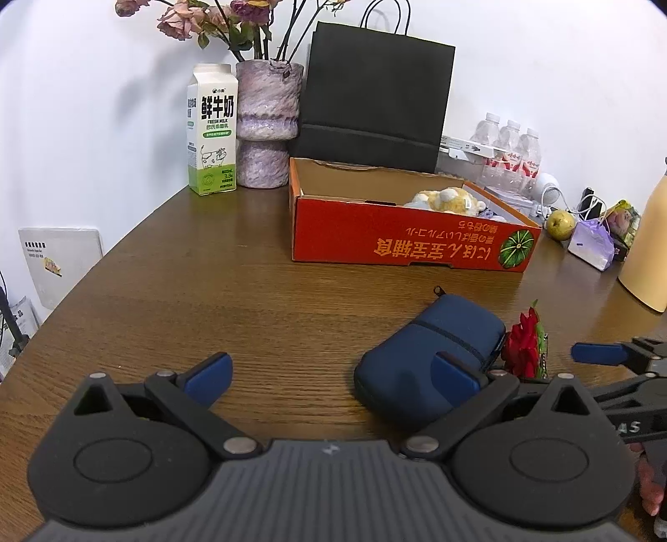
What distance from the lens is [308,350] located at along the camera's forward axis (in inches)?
8.90

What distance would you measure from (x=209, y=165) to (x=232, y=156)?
0.047m

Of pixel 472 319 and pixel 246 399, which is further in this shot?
pixel 472 319

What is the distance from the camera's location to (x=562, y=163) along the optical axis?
2.083 ft

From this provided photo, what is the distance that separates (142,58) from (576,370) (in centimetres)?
93.2

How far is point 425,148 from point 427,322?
41.6 centimetres

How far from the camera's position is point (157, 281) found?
0.894 feet

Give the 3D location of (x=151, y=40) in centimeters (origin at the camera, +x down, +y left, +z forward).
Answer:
(-53.8, 40.9, 45.9)

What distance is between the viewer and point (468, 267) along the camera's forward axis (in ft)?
1.209

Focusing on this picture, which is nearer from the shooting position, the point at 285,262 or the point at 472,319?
the point at 472,319

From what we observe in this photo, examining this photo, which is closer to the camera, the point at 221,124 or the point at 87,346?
the point at 87,346

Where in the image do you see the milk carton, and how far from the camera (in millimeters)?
(212, 137), 458 millimeters

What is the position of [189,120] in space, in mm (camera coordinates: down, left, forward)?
(-275, 250, 453)

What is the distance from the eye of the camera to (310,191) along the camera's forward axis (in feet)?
1.699

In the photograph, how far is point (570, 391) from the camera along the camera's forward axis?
0.072m

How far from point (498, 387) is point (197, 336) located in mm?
207

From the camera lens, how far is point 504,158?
0.589 m

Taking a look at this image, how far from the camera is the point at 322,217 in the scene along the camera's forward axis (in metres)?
0.305
